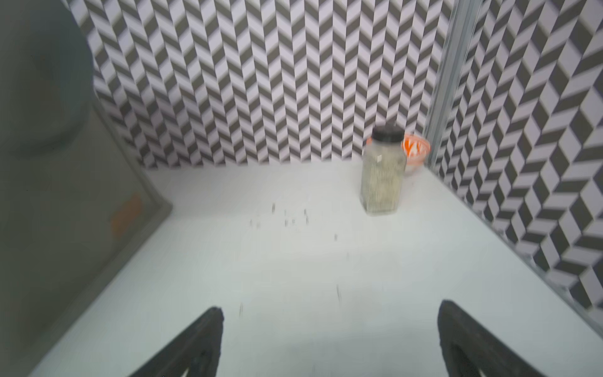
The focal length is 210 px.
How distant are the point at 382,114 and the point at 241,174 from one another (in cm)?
33.9

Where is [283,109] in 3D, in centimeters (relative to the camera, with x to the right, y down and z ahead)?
(-5.6, -17.0, 46.1)

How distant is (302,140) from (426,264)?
0.348 metres

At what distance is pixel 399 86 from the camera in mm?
456

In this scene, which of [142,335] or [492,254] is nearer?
[142,335]

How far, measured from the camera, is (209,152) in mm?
494

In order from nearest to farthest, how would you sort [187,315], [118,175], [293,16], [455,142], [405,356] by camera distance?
1. [405,356]
2. [187,315]
3. [118,175]
4. [293,16]
5. [455,142]

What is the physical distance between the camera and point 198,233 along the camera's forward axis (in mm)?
299

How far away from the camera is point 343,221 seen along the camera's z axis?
1.048ft

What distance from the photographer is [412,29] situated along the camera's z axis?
405 mm

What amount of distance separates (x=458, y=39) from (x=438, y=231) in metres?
0.350

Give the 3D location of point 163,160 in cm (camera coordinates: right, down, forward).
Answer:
(-34.3, -7.0, 49.5)

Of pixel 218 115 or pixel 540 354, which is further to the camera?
pixel 218 115

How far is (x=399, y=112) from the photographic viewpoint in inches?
19.12

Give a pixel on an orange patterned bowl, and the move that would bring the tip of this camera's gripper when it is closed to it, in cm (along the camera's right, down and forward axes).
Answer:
(416, 148), offset (21.5, -13.2, 32.6)

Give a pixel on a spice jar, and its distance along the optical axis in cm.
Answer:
(381,176), 29.8 cm

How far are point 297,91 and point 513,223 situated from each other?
436 millimetres

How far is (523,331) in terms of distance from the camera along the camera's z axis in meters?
0.192

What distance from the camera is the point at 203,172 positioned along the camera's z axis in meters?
0.458
